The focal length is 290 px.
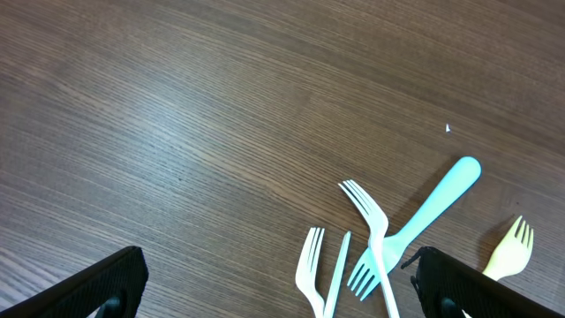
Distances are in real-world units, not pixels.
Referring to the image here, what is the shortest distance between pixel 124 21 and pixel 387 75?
0.25 meters

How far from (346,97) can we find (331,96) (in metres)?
0.01

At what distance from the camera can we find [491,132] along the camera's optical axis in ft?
0.88

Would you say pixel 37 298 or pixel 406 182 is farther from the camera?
pixel 406 182

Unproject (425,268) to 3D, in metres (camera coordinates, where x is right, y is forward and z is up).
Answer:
(0.045, 0.090, -0.034)

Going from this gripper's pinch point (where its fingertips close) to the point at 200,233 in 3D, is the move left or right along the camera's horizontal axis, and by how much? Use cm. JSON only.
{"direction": "left", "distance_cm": 6.5}

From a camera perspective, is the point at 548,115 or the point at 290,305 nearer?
the point at 290,305

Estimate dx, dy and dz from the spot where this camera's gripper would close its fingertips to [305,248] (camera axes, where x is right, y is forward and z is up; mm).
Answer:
(18, 136, -38)

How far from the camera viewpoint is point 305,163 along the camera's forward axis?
0.25m

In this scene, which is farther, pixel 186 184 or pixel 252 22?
pixel 252 22

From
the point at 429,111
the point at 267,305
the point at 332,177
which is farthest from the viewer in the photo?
the point at 429,111

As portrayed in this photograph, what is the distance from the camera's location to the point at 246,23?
270mm

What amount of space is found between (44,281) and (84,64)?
0.18 m

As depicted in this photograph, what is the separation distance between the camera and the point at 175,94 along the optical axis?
9.86 inches

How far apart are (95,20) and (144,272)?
26.3cm

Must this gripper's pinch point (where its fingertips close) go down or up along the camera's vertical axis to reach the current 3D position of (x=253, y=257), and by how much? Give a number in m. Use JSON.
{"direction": "down", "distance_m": 0.044}

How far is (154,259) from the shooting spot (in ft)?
0.73

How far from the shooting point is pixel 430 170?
255 millimetres

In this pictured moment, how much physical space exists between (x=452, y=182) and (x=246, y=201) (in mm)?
178

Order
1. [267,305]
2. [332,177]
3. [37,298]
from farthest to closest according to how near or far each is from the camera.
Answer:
[332,177], [267,305], [37,298]

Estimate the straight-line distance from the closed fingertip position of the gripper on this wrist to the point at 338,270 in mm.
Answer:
151

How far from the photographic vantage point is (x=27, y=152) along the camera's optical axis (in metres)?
0.23

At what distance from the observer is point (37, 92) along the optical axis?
24.1cm

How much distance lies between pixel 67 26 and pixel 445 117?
0.36m

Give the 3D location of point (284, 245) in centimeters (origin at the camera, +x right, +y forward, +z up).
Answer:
(0.1, 23.1, -6.9)

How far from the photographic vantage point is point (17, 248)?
0.21 meters

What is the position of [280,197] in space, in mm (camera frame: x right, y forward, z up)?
(-3, 239, -31)
